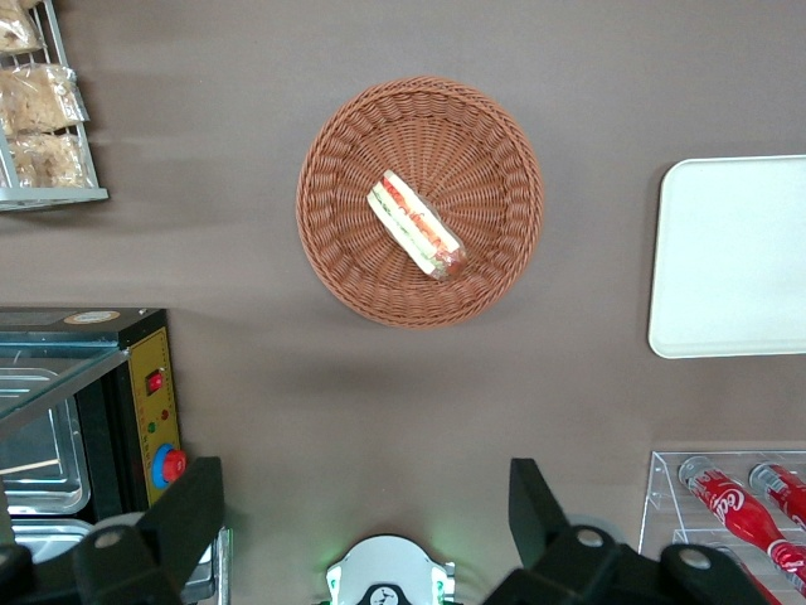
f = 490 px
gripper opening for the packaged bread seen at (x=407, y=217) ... 5.5 centimeters
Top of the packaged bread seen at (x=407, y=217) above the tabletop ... 12.5 centimeters
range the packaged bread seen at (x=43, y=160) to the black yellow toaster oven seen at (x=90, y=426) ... 31.6 centimeters
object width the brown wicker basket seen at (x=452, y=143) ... 29.0 centimeters
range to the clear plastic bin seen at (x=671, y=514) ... 74.7 centimeters
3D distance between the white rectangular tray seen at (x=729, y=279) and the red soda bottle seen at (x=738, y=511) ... 29.8 centimeters
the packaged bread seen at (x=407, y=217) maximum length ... 15.9 centimeters
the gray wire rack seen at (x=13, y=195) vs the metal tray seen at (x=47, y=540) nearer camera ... The gray wire rack
